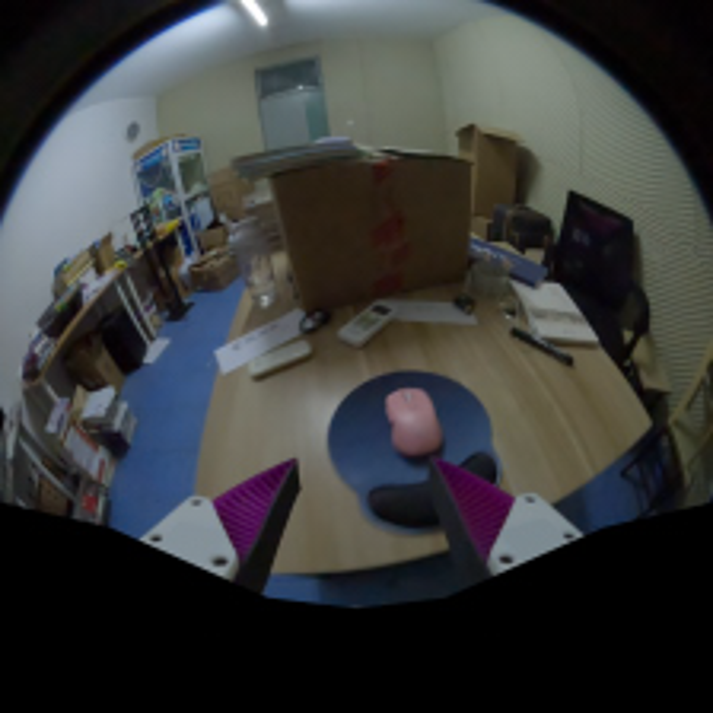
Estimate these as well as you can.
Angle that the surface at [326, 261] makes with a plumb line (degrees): 1
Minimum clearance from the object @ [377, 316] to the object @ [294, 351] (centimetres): 5.5
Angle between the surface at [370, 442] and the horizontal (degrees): 1
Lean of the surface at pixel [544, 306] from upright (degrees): 89
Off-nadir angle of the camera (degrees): 47
